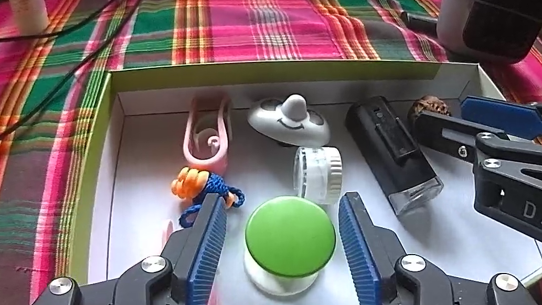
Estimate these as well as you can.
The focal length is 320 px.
Input: Width of the pink clip at (204, 142) please. Answer in a sentence.
Output: The pink clip at (204, 142) measures 0.022 m across.
Input: How far do you reckon the pink clip at (204, 142) is from the white cap at (318, 168)? Answer in a sentence.
Output: From the pink clip at (204, 142) to the white cap at (318, 168) it is 0.057 m.
Input: What distance is the pink clip at (204, 142) from the camera at? Answer in a sentence.
Output: Looking through the camera, the pink clip at (204, 142) is about 0.154 m away.
